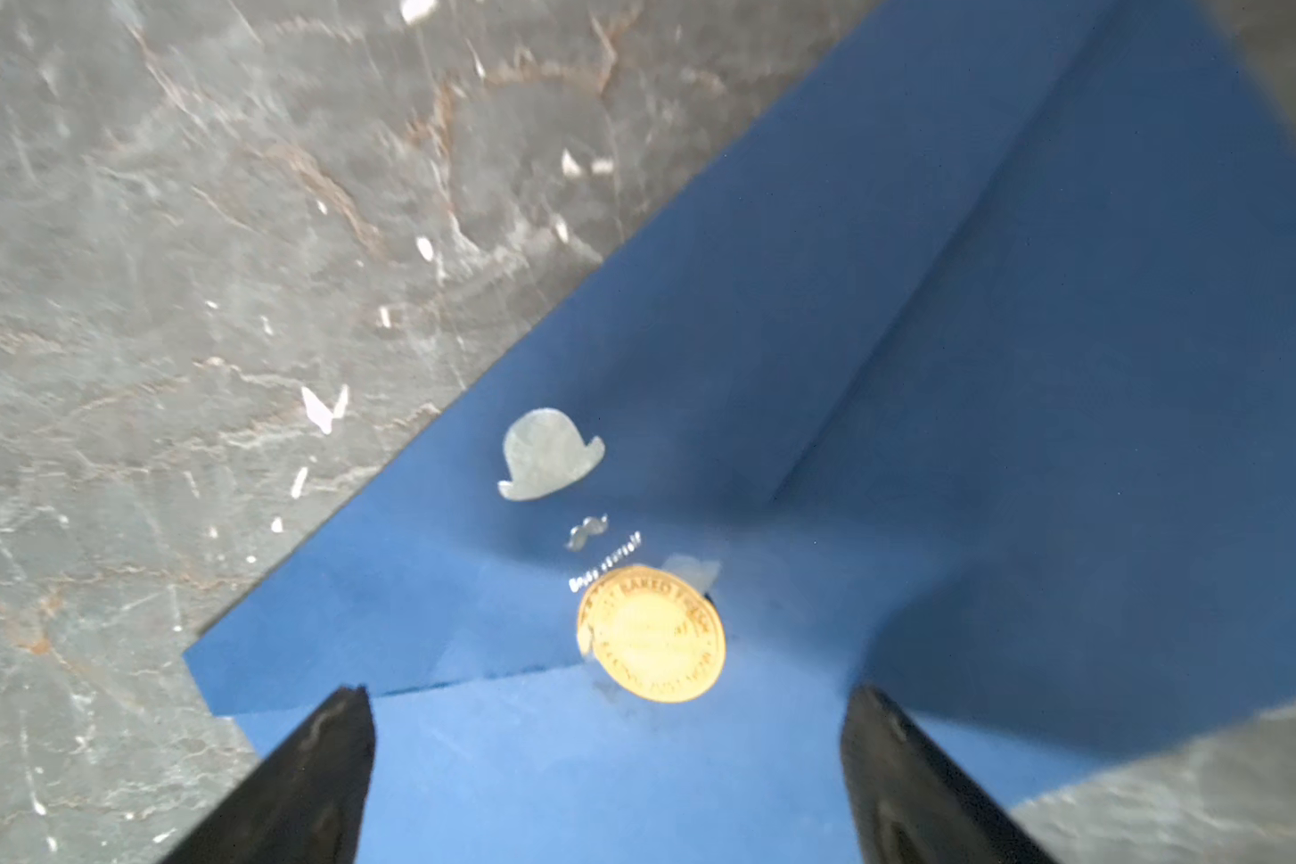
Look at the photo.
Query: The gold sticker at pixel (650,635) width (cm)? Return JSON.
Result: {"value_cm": 2.8}
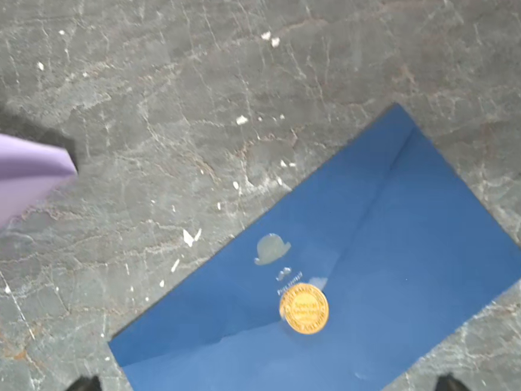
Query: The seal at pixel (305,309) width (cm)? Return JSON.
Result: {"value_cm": 2.8}
